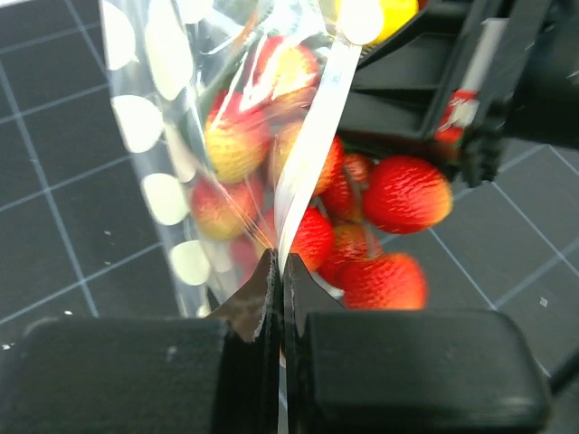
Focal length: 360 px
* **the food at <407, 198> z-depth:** 150 mm.
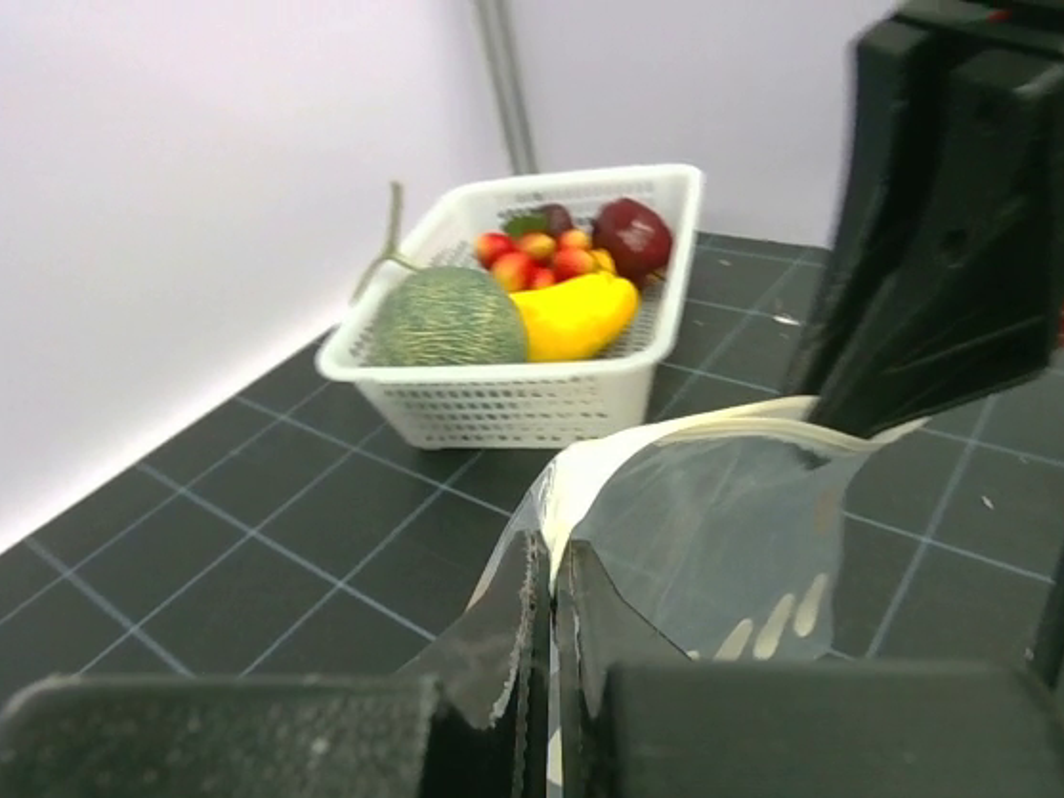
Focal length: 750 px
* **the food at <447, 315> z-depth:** 526 mm.
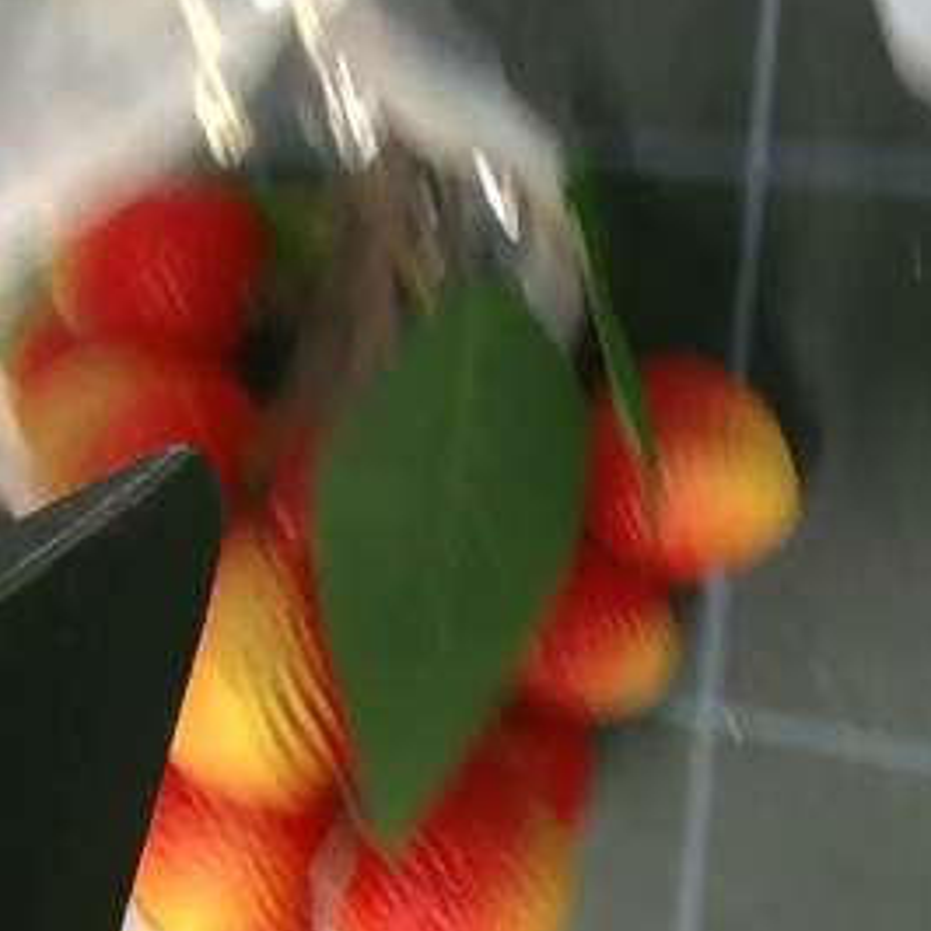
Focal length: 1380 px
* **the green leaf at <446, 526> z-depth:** 202 mm.
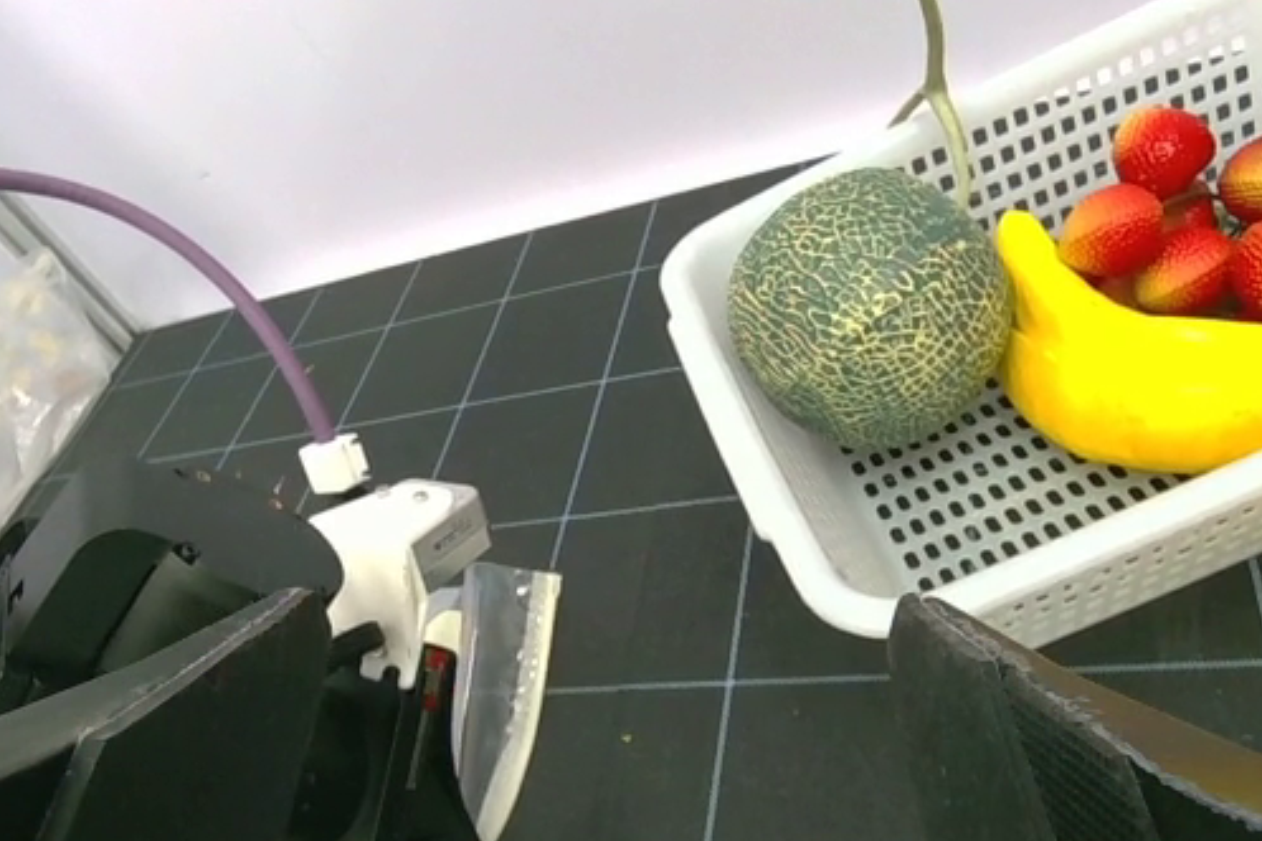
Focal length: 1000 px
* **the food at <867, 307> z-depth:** 380 mm.
